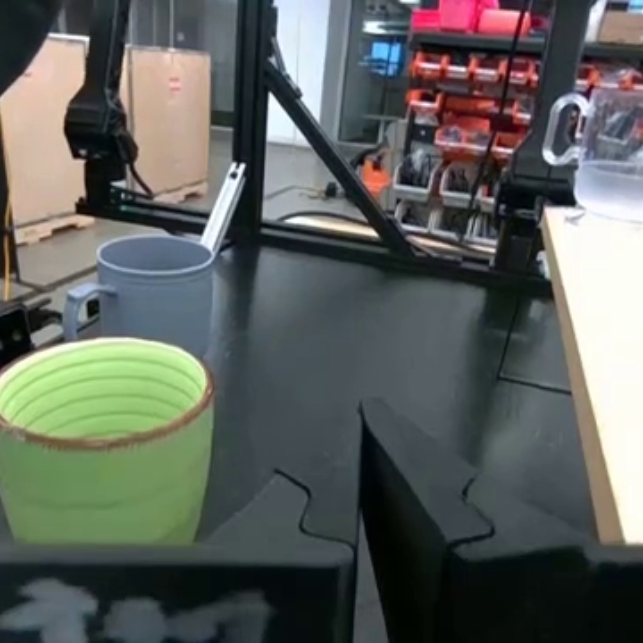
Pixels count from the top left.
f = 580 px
Question: Making a collage where they overlap and the real depth order is kept, which of the grey-blue mug at pixel (150,288) or the green mug at pixel (88,420) goes in front?
Answer: the green mug

Question: If this photo were flipped upside down, would the grey-blue mug at pixel (150,288) appear below the green mug at pixel (88,420)?
Answer: yes

Question: If a photographer sorted just the green mug at pixel (88,420) and the grey-blue mug at pixel (150,288) into near and far layers, would the green mug at pixel (88,420) go in the foreground or the background?
Answer: the foreground

